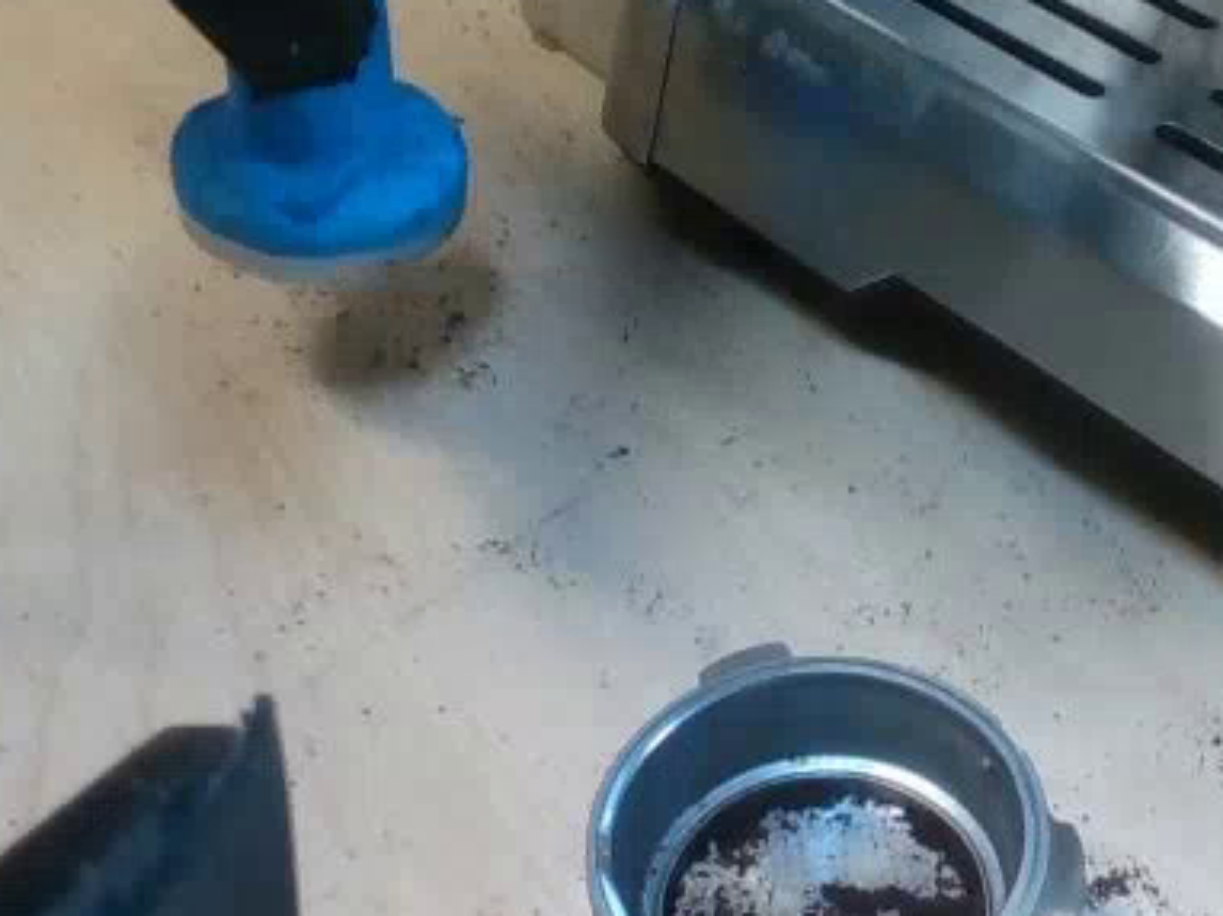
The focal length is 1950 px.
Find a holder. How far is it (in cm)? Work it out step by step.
Pixel: (616, 843)
Endpoints: (590, 891), (1054, 891)
Apparent span = 1054 - 590 = 464 px
True span ≈ 5.7 cm
Depth = focal length · true span / apparent span = 1950 · 5.7 / 464 = 24.0 cm
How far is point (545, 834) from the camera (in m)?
0.294
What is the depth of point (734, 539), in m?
0.338
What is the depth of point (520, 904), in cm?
28.5
